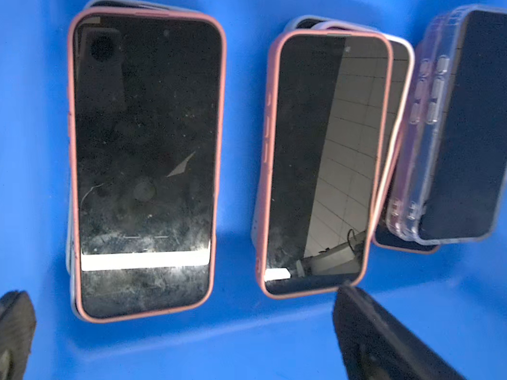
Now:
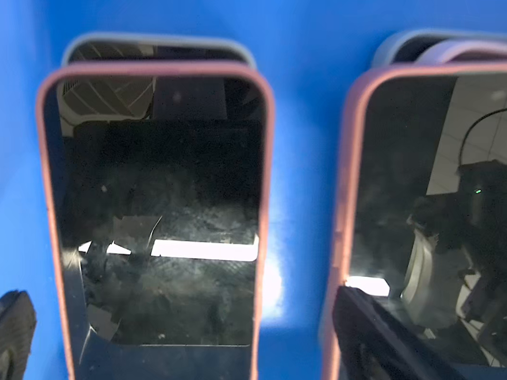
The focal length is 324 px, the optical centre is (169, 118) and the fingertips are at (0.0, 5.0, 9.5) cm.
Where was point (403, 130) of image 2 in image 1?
[301, 68]
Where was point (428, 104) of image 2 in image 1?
[313, 53]
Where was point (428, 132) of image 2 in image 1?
[314, 72]
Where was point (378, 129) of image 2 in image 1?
[287, 66]
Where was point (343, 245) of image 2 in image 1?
[269, 146]
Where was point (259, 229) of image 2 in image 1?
[217, 129]
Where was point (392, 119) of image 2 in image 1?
[295, 60]
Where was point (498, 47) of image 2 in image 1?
[348, 25]
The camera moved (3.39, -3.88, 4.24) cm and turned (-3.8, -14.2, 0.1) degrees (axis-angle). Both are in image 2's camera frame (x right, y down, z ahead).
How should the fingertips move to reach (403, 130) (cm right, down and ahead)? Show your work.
In image 1: (301, 68)
Lens distortion: small
Corrected for the turn = (301, 68) rotated by (3.8, 14.2, -0.1) degrees = (410, 36)
Parallax in y = 36 - 130 = -94 px
Pixels from centre = 36 - 118 = -82 px
Depth = (focal length * move down - pixels from centre * move ahead) / parallax = (324 * (-3.88) - (-82) * 4.24) / (-94) = (-1257.12 - (-347.68)) / (-94) = -909.44 / (-94) = 9.7 cm
Right of the camera = (x - centre x) * depth / focal length = (403 - 169) * 9.7 / 324 = 7.0 cm
Down from the camera = (y - centre y) * depth / focal length = (130 - 118) * 9.7 / 324 = 0.4 cm
From the fingertips = (right, down, depth) - fingertips = (7.0, 0.4, 9.7) - (0.0, 5.0, 9.5) = (7.0, -4.6, 0.2) cm
Would the fingertips close on that exact spot? no
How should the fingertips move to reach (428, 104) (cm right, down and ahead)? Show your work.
In image 1: (313, 53)
Lens distortion: small
Corrected for the turn = (313, 53) rotated by (3.8, 14.2, -0.1) degrees = (427, 17)
Parallax in y = 17 - 104 = -87 px
Pixels from centre = 17 - 118 = -101 px
Depth = (focal length * move down - pixels from centre * move ahead) / parallax = (324 * (-3.88) - (-101) * 4.24) / (-87) = (-1257.12 - (-428.24)) / (-87) = -828.88 / (-87) = 9.5 cm
Right of the camera = (x - centre x) * depth / focal length = (428 - 169) * 9.5 / 324 = 7.6 cm
Down from the camera = (y - centre y) * depth / focal length = (104 - 118) * 9.5 / 324 = -0.4 cm
From the fingertips = (right, down, depth) - fingertips = (7.6, -0.4, 9.5) - (0.0, 5.0, 9.5) = (7.6, -5.4, 0.0) cm
Would the fingertips close on that exact spot? no
